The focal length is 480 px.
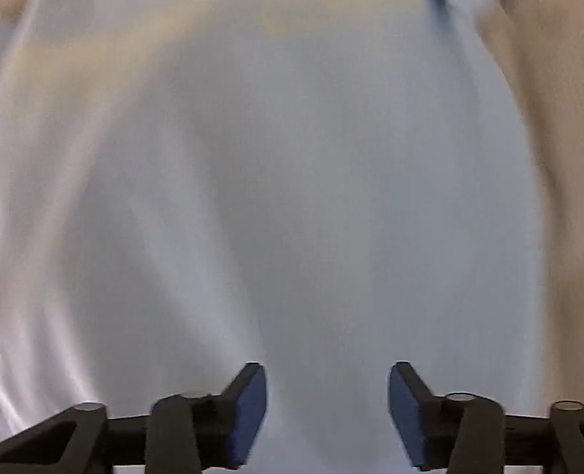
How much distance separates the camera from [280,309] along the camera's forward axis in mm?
273

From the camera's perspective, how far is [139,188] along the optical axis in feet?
1.058

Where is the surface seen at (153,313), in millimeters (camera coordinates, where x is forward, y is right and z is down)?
(295, -86, 46)

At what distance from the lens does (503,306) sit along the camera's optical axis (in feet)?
0.775

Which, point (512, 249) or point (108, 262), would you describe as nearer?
point (512, 249)

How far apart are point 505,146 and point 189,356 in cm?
21.9

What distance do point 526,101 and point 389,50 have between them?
9.4 centimetres

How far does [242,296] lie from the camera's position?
28.2cm

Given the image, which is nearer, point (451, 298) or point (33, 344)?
point (451, 298)

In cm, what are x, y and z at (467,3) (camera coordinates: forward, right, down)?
(29.5, 11.7, -16.2)

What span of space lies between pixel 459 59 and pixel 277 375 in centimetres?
22.2

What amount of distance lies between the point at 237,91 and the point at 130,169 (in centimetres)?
9.1

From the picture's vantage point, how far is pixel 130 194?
32.4 cm

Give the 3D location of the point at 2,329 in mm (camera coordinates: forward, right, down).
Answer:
(340, -232, 69)

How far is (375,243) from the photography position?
0.870 ft

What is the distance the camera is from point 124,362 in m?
0.293

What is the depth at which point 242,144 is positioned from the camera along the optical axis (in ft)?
1.012

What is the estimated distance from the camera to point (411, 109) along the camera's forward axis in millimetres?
282

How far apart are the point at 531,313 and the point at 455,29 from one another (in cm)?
18.8

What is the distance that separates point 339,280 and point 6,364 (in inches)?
10.62
